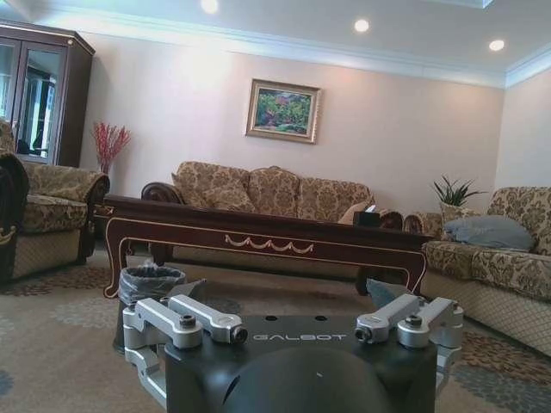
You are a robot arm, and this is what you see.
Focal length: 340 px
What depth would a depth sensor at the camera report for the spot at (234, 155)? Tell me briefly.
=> It's roughly 3.81 meters from the lens.
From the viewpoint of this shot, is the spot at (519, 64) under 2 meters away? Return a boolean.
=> False
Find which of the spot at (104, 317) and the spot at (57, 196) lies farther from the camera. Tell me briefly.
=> The spot at (57, 196) sits farther back.
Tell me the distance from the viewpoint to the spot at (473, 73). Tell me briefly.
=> Estimated at 3.94 meters.
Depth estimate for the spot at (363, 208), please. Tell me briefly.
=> The depth is 3.04 meters.
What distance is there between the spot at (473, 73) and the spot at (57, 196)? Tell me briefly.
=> My estimate is 4.44 meters.
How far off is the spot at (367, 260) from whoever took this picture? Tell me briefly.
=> Maybe 1.76 meters.
